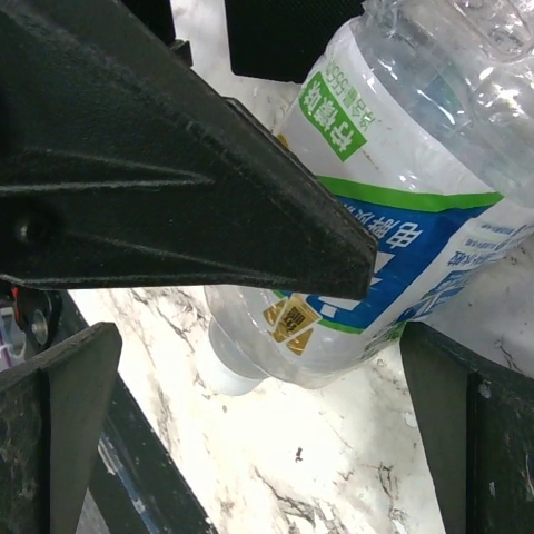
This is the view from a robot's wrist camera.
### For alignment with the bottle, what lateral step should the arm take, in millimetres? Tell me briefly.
Roughly 48 mm right for the bottle.

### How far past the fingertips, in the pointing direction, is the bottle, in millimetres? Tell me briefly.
About 8 mm, forward only.

